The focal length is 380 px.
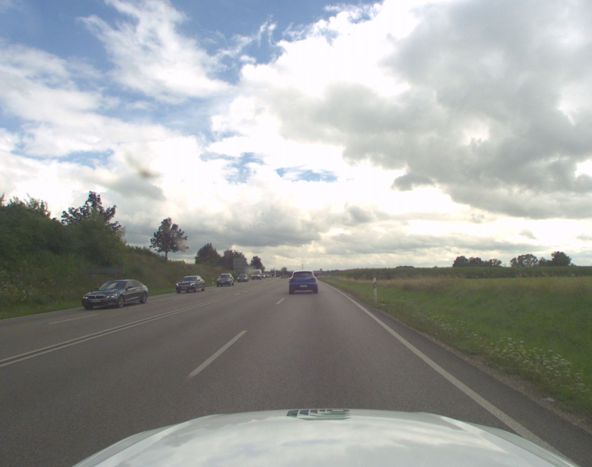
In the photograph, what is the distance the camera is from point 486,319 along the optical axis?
9.97 metres

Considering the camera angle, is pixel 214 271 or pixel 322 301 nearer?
pixel 322 301

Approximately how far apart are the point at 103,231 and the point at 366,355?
34656 mm

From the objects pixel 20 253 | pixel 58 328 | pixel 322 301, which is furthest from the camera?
pixel 20 253

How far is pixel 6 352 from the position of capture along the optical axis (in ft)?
27.1

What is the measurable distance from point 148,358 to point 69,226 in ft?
99.4

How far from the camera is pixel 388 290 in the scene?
25.7 m

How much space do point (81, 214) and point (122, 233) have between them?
388cm

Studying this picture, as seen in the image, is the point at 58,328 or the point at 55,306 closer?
the point at 58,328

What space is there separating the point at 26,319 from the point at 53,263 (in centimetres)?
1488

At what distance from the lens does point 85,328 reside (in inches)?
463

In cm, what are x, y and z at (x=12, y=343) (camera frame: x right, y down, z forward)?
(-691, 267, 949)

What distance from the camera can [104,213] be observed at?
3927 centimetres

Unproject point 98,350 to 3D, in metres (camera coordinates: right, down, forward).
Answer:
(-3.95, 2.35, 7.74)

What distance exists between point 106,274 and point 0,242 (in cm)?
778

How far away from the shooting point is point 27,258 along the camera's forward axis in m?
28.1

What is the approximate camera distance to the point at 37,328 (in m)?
12.4

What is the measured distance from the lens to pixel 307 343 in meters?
7.50

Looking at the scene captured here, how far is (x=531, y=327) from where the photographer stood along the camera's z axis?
26.6ft

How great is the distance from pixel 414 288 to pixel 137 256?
4025 cm

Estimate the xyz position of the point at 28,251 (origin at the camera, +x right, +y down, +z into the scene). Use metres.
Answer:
(-19.65, 1.38, 29.16)

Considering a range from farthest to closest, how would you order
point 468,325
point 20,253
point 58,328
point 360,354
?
1. point 20,253
2. point 58,328
3. point 468,325
4. point 360,354

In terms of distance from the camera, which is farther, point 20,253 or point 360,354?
point 20,253
